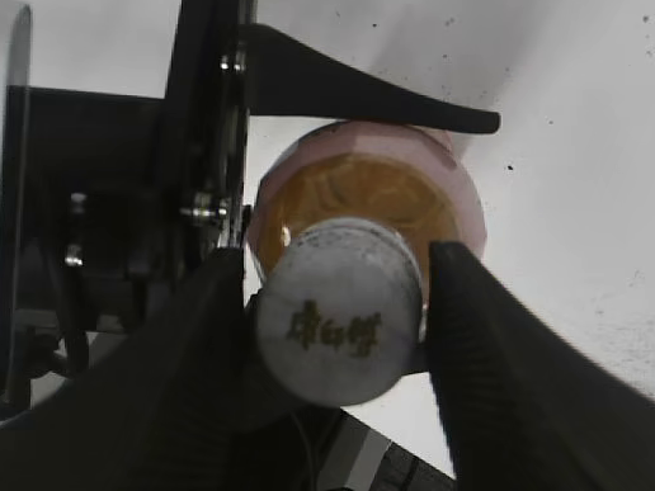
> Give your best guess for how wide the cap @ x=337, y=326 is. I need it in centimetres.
Something like 2.9 cm.
